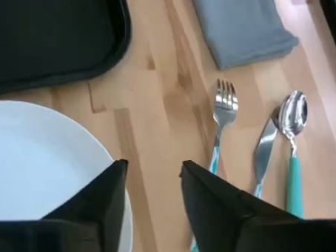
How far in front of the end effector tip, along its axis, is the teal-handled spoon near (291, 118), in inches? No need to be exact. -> That'd be 8 inches.
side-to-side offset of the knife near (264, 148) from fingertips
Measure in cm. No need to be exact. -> That's 15 centimeters to the right.
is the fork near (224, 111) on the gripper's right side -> yes
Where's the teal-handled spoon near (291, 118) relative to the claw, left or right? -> For the teal-handled spoon near (291, 118), it's right.
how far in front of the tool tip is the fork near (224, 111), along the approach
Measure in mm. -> The fork near (224, 111) is 197 millimeters ahead.
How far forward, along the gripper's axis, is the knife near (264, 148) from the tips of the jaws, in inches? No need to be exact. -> That'd be 7 inches.
